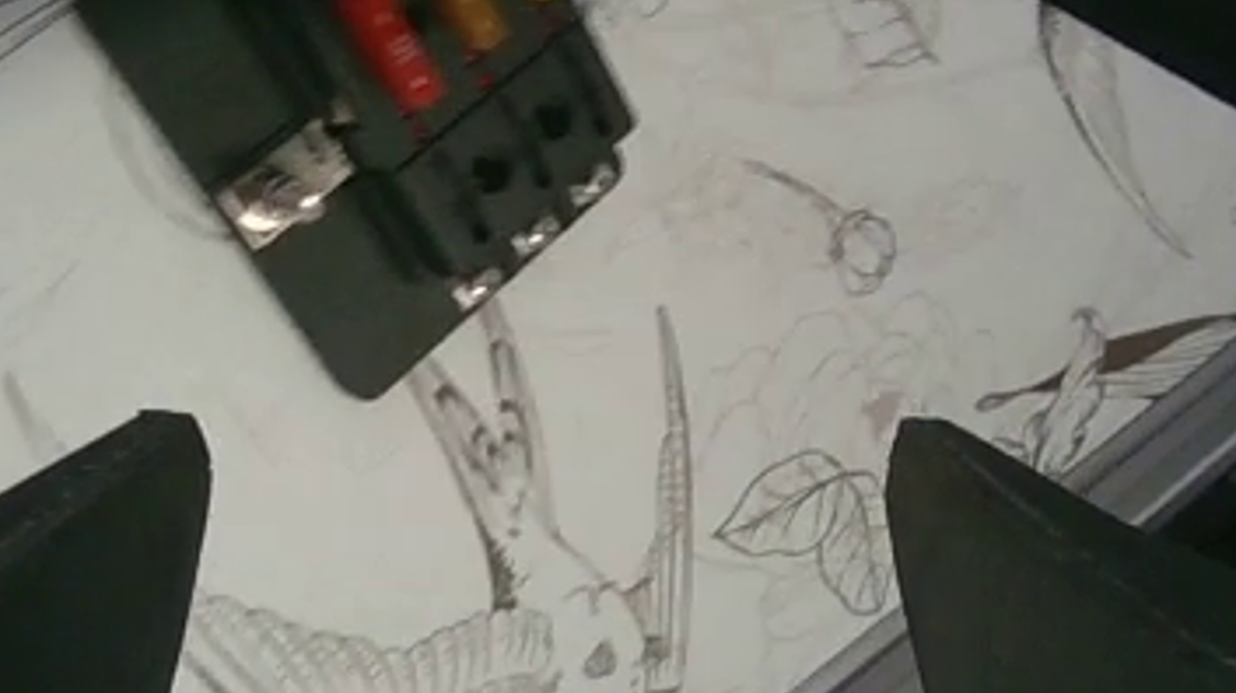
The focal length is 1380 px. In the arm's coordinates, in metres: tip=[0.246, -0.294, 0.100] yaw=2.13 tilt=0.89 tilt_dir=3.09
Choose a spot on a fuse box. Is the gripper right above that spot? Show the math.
Fuse box: at (365, 99)
Going straight down, the gripper lands at: (186, 301)
Offset right in the image ≈ 0.022 m
Offset up in the image ≈ 0.033 m
Image right, in the arm's axes = (cos(yaw), sin(yaw)) = (cos(2.13), sin(2.13)) = (-0.531, 0.848)
Image up, in the arm's axes = (-sin(yaw), cos(yaw)) = (-0.848, -0.531)
Move = offset right × image right + offset up × image up = 0.022 × (-0.531, 0.848) + 0.033 × (-0.848, -0.531) = (-0.040, 0.001) m
Goal = tip + move = (0.246, -0.294) + (-0.040, 0.001) = (0.206, -0.293) m
Distance to move = √((-0.040)² + 0.001²) = 0.040 m
Lined up (within 0.02 m)? 0.040 ≥ 0.02, so no
